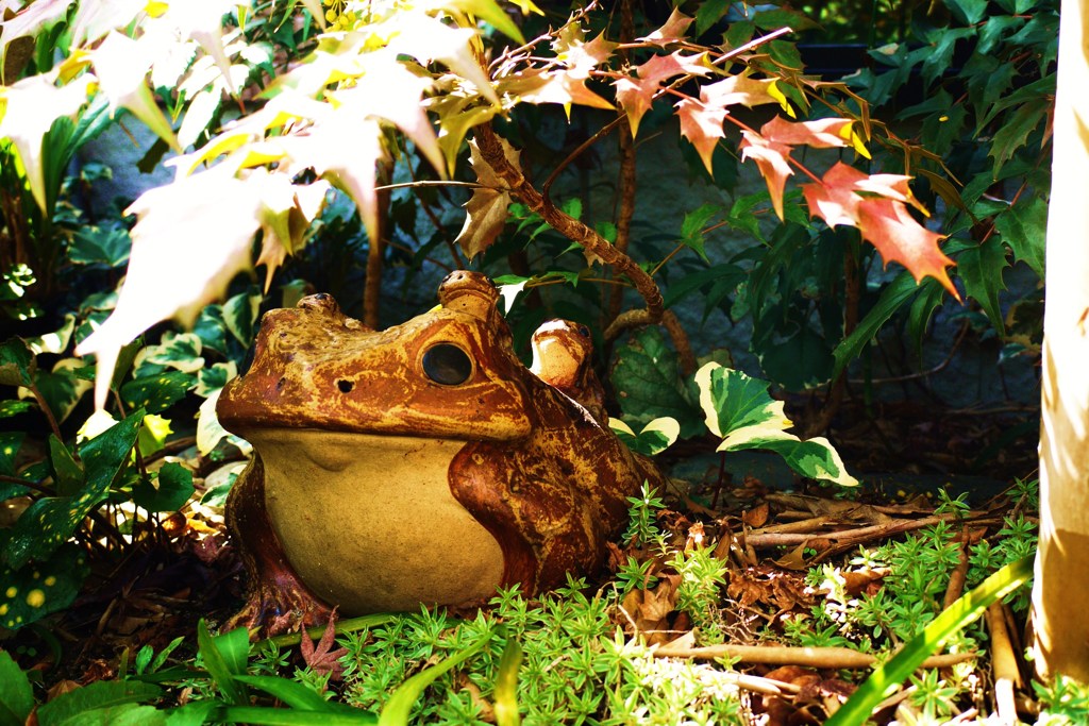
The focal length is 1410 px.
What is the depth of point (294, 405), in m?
0.847
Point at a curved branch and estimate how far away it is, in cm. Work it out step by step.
Location: (575, 234)
Edge pixels: (474, 132), (658, 321)
Apparent span = sqrt((658 - 474)^2 + (321 - 132)^2) = 264 px
Real span ≈ 17.7 cm
Distance from the camera = focal length * real span / apparent span = 1410 * 17.7 / 264 = 94.5 cm
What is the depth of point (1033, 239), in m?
0.951
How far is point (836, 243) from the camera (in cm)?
125.3
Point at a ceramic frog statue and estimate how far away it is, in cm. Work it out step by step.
Location: (416, 463)
Edge pixels: (239, 477), (644, 460)
Apparent span = sqrt((644 - 239)^2 + (477 - 460)^2) = 405 px
Real span ≈ 25.8 cm
Distance from the camera = focal length * real span / apparent span = 1410 * 25.8 / 405 = 89.8 cm
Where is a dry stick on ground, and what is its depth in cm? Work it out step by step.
Location: (799, 656)
Edge pixels: (652, 652), (972, 659)
Apparent span = sqrt((972 - 652)^2 + (659 - 652)^2) = 320 px
Real span ≈ 18.8 cm
Distance from the camera = focal length * real span / apparent span = 1410 * 18.8 / 320 = 82.8 cm
